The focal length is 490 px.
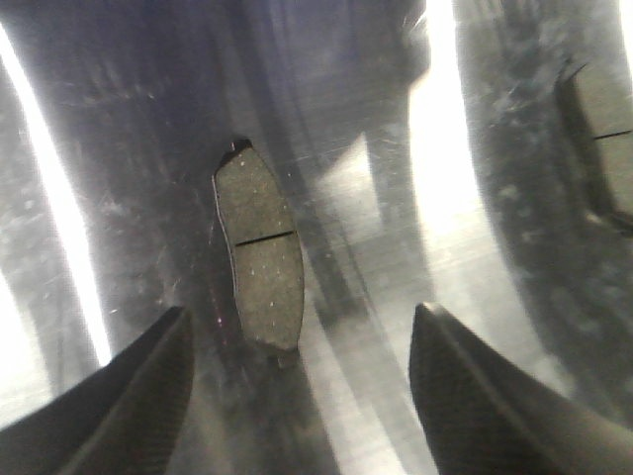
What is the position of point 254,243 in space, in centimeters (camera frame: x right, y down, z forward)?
(-2.5, 1.4, 24.8)

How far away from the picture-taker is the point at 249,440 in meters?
0.237

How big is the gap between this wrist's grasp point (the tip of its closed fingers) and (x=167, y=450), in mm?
38

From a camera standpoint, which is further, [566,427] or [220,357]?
[220,357]

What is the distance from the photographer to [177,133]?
0.266m

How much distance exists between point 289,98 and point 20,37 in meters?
0.148

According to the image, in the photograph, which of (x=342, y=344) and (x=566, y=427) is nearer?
(x=566, y=427)

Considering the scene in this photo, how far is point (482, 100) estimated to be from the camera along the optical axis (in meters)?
0.300

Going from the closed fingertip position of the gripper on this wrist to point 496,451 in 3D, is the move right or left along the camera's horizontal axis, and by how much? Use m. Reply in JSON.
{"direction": "right", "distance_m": 0.031}

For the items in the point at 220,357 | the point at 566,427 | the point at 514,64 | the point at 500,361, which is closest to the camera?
the point at 566,427

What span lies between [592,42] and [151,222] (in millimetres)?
301

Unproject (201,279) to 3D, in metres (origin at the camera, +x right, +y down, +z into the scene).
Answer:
(-0.052, 0.032, 0.249)

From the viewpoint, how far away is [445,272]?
0.885 ft

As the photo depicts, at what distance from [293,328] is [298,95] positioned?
13.1 cm

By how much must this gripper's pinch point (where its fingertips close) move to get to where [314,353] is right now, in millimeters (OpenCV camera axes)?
(5, 40, 129)

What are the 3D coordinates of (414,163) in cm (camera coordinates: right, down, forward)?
(6.4, -3.0, 28.3)

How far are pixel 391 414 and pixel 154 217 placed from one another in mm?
156

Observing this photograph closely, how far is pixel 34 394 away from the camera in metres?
0.228

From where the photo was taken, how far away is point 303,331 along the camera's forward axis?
0.827ft

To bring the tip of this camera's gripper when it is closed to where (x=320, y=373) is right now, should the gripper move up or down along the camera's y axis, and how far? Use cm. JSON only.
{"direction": "down", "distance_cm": 4.9}

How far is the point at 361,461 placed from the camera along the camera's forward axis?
0.241 metres

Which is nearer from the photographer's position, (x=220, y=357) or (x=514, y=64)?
(x=220, y=357)

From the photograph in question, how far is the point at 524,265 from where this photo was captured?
0.278 m

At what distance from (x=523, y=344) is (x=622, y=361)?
60 mm

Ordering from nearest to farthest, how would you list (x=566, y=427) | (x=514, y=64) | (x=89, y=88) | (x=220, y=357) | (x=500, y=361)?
(x=566, y=427)
(x=500, y=361)
(x=220, y=357)
(x=89, y=88)
(x=514, y=64)

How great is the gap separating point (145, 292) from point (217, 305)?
3.5 centimetres

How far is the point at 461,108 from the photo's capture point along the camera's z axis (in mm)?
296
